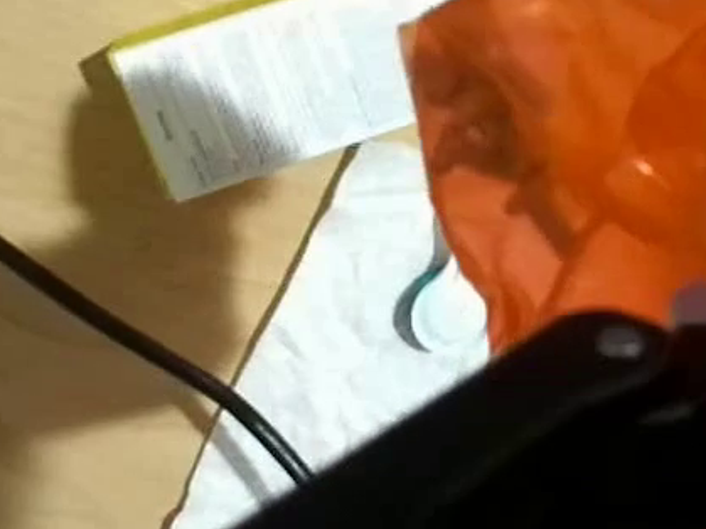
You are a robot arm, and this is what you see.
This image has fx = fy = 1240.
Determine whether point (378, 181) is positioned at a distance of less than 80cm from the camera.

Yes

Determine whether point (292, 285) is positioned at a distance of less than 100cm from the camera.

Yes

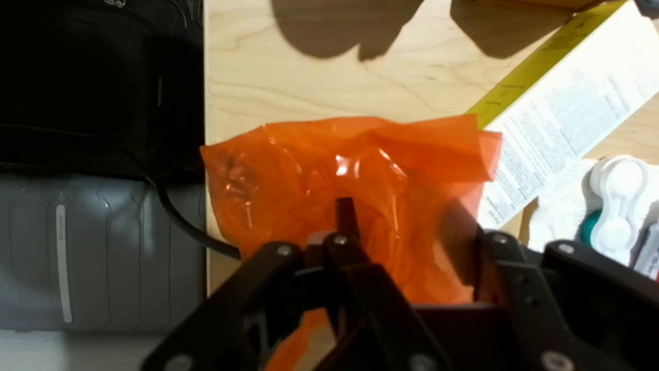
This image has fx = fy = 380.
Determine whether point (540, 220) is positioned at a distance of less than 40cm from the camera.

Yes

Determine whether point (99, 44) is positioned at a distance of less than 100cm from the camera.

Yes

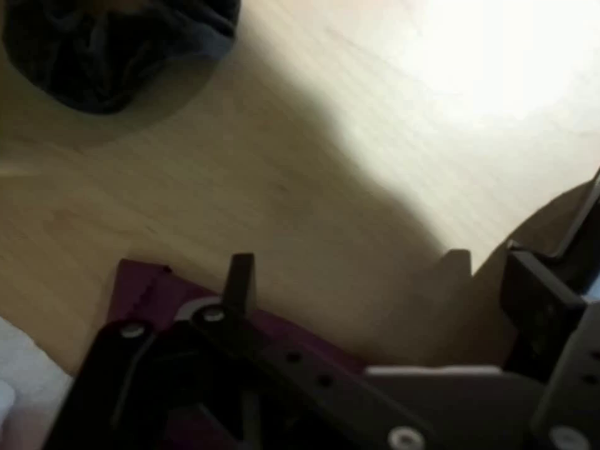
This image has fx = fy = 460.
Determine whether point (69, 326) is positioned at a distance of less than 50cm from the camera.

Yes

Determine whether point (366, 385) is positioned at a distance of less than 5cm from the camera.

No

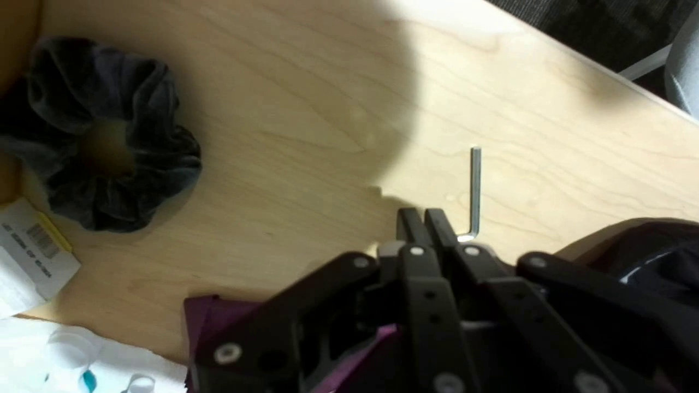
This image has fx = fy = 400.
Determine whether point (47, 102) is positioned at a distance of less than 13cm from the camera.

No

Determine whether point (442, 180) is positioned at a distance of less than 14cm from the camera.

No

